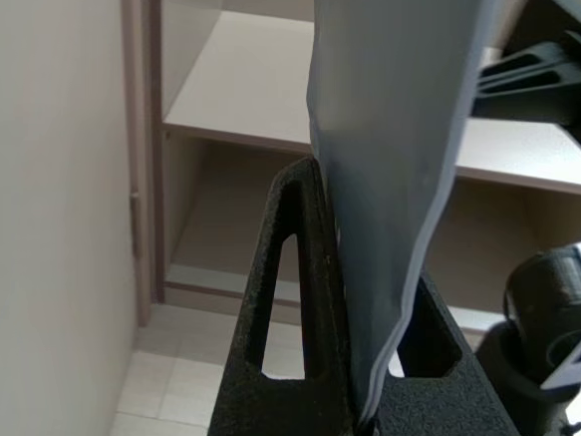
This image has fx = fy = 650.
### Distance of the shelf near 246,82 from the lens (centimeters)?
About 121.7 cm from the camera.

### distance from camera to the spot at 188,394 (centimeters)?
The camera is 115.0 cm from the spot at 188,394.

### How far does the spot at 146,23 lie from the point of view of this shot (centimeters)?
91.0 cm from the camera.

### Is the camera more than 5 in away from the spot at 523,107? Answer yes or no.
Yes

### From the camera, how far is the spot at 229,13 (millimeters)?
About 1428 mm from the camera.

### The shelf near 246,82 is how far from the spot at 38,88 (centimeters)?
66.7 cm

